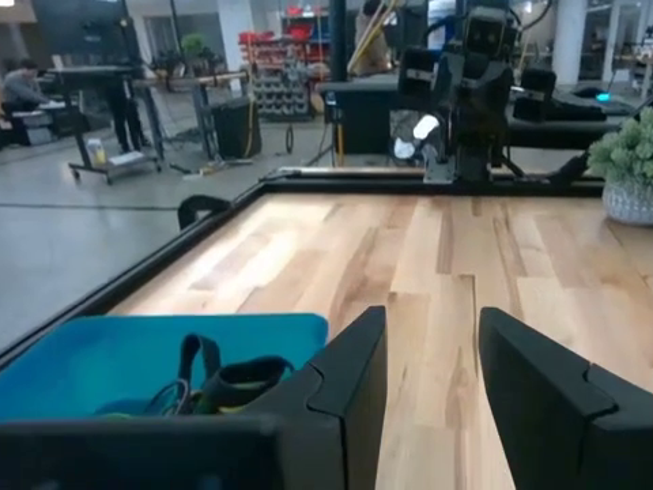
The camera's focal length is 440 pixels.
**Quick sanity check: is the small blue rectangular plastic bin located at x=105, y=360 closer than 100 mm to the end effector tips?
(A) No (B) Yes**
A

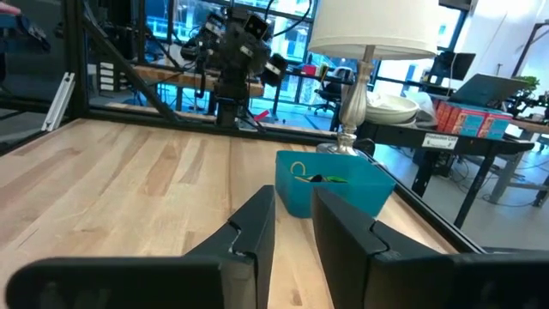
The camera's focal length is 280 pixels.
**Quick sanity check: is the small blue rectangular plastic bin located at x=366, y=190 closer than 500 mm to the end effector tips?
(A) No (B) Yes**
B

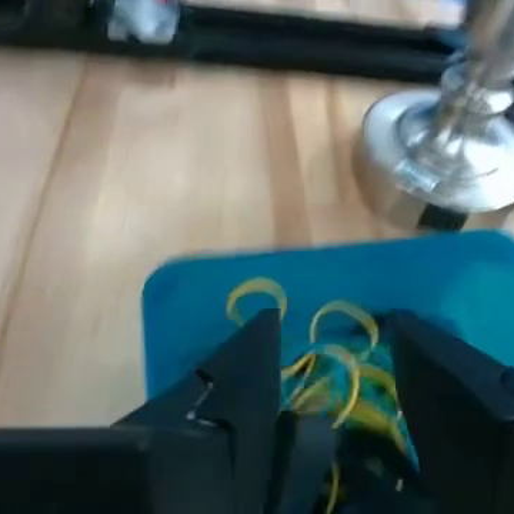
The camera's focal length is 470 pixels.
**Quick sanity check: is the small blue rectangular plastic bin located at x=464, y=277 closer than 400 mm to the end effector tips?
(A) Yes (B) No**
A

